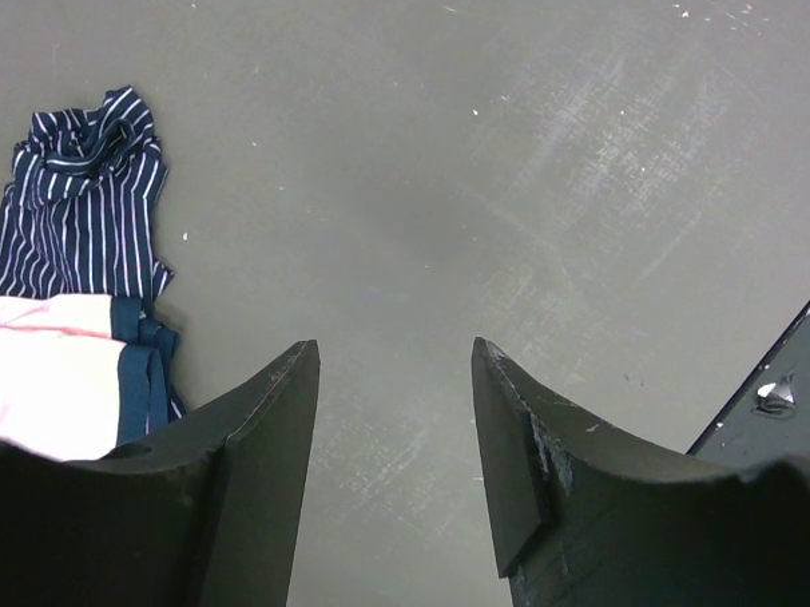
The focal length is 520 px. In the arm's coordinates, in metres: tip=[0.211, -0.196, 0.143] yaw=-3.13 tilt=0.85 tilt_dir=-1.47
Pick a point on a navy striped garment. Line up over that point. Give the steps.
Navy striped garment: pixel (90, 169)
Where the gripper would land: (420, 317)
Gap right in the picture ~ -0.158 m
Gap up in the picture ~ 0.075 m
Picture right, in the arm's axes = (cos(yaw), sin(yaw)) = (cos(-3.13), sin(-3.13)) = (-1.000, -0.012)
Picture up, in the arm's axes = (-sin(yaw), cos(yaw)) = (0.012, -1.000)
Move = gap right * picture right + gap up * picture up = -0.158 * (-1.000, -0.012) + 0.075 * (0.012, -1.000) = (0.159, -0.073) m
New position = tip + move = (0.211, -0.196) + (0.159, -0.073) = (0.370, -0.269) m
Length of the move = sqrt(0.159**2 + (-0.073)**2) = 0.175 m
Already lined up (within 0.02 m)? 0.175 >= 0.02, so no
